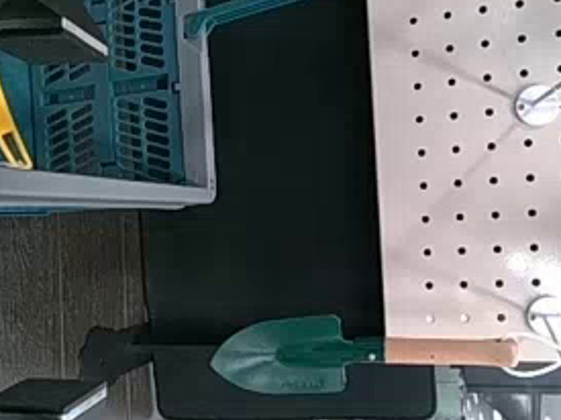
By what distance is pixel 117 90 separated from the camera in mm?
348

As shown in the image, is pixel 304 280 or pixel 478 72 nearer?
pixel 478 72

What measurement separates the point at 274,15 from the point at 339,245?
0.237 m

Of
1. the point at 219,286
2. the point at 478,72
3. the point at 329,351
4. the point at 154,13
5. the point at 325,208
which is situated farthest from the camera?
the point at 219,286

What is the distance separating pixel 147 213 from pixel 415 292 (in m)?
0.291

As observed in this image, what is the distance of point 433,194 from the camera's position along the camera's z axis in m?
0.373

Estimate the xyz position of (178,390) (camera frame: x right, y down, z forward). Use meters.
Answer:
(-0.109, 0.196, 0.482)

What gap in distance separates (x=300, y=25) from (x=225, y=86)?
0.097 meters

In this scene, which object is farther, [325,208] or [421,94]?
[325,208]

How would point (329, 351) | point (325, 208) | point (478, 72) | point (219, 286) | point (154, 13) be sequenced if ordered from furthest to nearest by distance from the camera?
point (219, 286), point (325, 208), point (478, 72), point (154, 13), point (329, 351)

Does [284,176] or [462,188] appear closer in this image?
[462,188]

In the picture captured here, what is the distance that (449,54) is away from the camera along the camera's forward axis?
0.371 meters

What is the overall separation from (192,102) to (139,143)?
0.056 meters

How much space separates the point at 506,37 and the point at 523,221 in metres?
0.155

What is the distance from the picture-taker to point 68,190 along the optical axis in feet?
0.636

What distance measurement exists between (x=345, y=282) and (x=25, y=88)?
318mm

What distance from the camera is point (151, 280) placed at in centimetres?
48.8

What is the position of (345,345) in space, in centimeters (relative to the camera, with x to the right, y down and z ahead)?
(4.7, 9.7, 30.9)

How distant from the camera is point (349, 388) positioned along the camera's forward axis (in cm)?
43.1

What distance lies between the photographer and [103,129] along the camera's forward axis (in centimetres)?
34.9

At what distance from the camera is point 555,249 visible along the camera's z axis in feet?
1.119

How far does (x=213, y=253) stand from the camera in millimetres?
466

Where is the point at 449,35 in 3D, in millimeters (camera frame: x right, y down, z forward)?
(146, -151, 371)
